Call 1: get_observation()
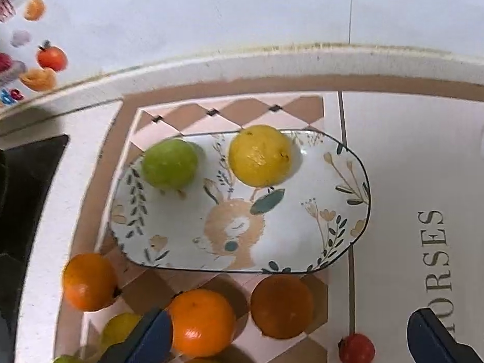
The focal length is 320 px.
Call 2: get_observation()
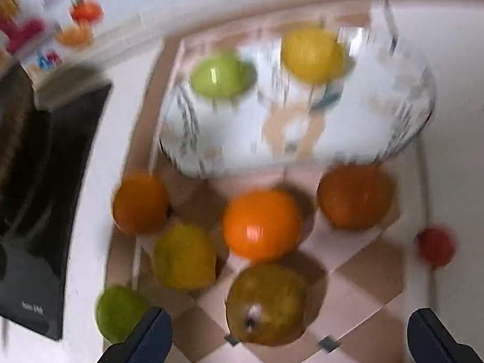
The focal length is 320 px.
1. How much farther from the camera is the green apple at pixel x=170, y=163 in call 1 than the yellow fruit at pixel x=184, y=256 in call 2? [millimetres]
58 mm
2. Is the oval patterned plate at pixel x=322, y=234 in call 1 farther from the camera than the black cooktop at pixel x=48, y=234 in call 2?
no
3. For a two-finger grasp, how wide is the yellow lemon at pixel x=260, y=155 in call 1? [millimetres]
approximately 63 mm
